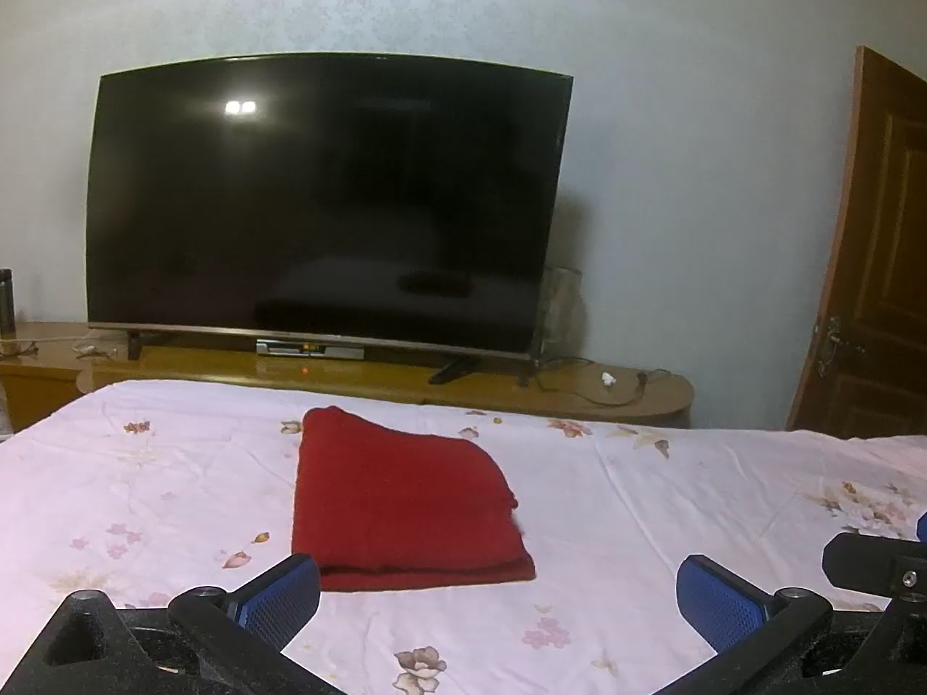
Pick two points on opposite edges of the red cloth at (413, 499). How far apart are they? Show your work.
Physical span ≈ 23.3 cm
Endpoints: (295, 499), (514, 499)
Span in pixels = 514 − 295 = 219 px
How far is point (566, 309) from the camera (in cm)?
143.2
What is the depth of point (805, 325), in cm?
161.5
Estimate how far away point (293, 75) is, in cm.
98.6
